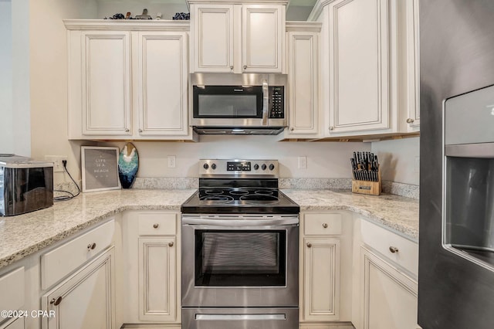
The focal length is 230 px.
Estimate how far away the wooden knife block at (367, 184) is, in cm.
185.9
